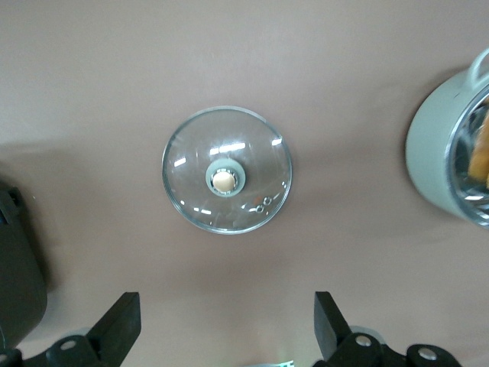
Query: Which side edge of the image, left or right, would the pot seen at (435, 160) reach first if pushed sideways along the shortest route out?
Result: right
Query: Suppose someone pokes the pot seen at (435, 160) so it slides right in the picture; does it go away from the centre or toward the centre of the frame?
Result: away from the centre
